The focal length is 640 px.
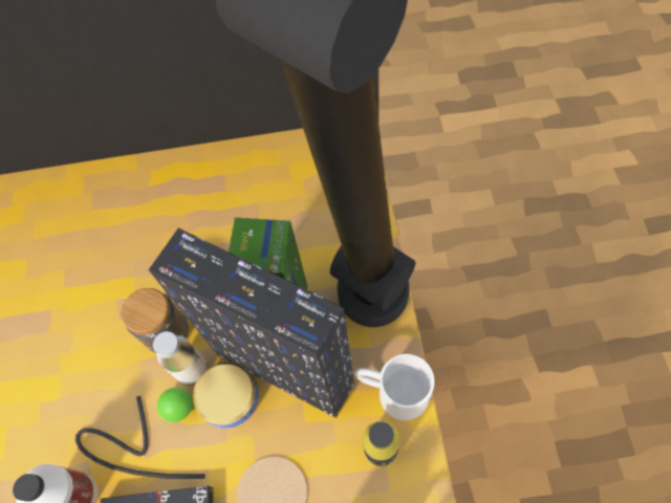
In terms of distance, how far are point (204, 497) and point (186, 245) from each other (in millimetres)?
361

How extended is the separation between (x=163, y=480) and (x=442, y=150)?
1.33 meters

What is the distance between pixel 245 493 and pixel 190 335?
23.8 cm

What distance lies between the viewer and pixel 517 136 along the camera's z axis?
1912mm

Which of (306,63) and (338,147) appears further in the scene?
(338,147)

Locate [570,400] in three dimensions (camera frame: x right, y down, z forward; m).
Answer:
(0.584, 0.371, 1.572)

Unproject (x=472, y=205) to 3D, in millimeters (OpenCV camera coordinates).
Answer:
(391, -131, 1821)

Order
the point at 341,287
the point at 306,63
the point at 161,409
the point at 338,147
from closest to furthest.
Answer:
1. the point at 306,63
2. the point at 338,147
3. the point at 161,409
4. the point at 341,287

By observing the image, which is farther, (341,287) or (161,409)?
(341,287)

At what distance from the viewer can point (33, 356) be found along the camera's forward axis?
0.95 m

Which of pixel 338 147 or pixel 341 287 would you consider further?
pixel 341 287

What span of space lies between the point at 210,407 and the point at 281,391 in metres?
0.10

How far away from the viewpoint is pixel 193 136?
42.11 inches

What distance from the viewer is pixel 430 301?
1706 millimetres

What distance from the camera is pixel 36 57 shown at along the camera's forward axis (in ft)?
2.85

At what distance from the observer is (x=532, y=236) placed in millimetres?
1769

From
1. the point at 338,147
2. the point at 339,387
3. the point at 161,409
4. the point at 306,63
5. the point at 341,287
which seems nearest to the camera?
the point at 306,63

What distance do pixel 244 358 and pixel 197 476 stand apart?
0.570 ft

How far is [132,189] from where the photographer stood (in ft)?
3.48

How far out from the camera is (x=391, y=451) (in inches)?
30.29

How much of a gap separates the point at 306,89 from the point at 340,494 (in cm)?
59.1

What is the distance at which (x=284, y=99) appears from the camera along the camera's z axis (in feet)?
3.34

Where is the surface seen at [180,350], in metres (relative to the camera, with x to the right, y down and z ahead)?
(-0.196, 0.126, 0.820)
